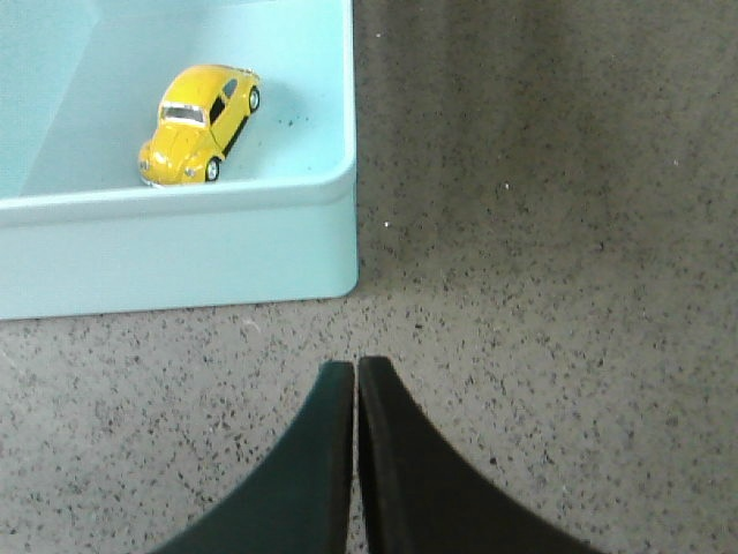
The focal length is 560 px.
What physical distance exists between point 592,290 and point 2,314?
30.8 cm

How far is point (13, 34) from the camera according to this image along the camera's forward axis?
14.94 inches

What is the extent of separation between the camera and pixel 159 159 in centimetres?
34.1

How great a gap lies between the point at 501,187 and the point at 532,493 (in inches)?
6.76

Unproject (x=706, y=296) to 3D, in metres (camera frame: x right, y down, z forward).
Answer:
(0.167, 0.022, 0.283)

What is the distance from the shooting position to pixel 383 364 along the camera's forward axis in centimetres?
10.7

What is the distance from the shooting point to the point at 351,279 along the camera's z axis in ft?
0.94

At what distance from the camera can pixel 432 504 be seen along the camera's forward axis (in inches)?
2.63

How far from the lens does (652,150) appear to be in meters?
0.34

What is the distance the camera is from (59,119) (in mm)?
411

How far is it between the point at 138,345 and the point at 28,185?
158 millimetres

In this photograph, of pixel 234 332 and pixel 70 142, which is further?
pixel 70 142

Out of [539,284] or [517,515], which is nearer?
[517,515]

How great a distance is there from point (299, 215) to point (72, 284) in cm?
12.6

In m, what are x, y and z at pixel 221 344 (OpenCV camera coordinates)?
(-0.076, 0.048, 0.292)

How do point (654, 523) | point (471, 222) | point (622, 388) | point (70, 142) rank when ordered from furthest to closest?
point (70, 142) > point (471, 222) > point (622, 388) > point (654, 523)

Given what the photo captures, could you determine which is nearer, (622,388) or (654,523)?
(654,523)

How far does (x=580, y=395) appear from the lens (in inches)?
10.22

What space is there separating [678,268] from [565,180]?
3.10 inches

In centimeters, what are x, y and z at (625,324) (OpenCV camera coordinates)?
(12.5, 3.6, 27.8)

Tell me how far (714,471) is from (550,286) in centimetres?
10.6

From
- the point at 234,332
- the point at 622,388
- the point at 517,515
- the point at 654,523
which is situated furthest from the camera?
the point at 234,332

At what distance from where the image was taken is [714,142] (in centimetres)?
34.2
